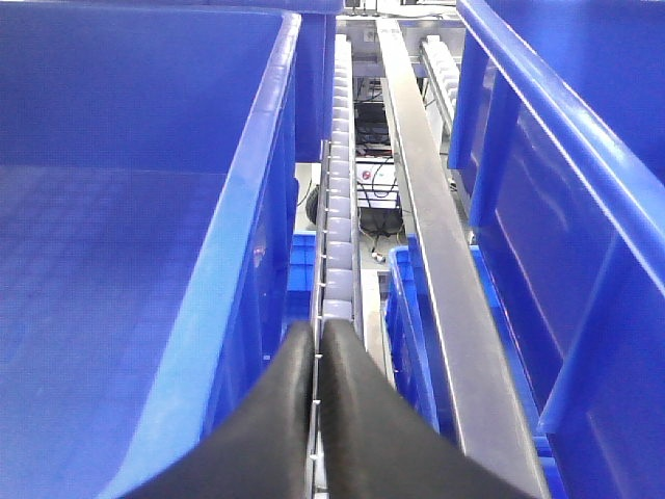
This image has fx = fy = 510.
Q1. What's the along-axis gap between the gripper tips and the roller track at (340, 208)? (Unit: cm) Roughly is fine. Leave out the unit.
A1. 37

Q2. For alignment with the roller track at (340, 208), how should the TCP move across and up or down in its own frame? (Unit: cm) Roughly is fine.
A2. right: 3, down: 10

